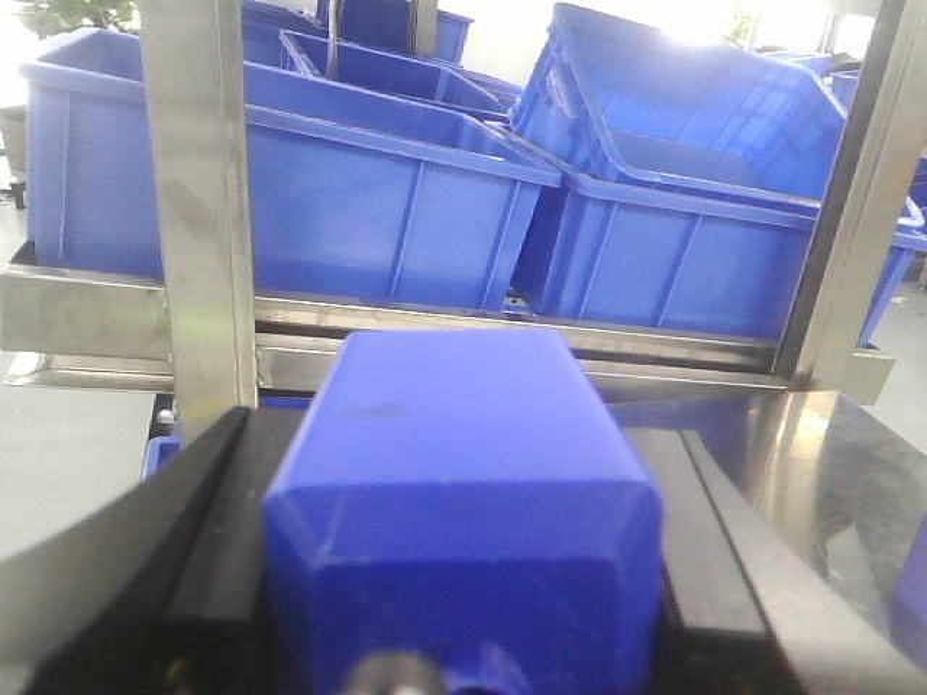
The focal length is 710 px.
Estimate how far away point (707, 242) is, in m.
0.757
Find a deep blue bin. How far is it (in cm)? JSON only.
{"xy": [461, 506], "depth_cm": 7.2}
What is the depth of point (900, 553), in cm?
54.3
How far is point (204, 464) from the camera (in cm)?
9.6
